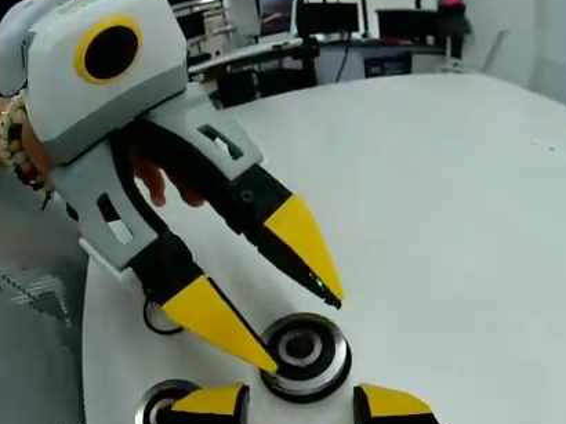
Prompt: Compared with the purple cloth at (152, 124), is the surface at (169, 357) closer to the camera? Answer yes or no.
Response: There isn't a purple cloth in this view.

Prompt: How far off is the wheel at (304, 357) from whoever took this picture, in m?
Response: That's 0.114 m.

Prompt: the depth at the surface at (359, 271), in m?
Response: Estimated at 0.174 m.

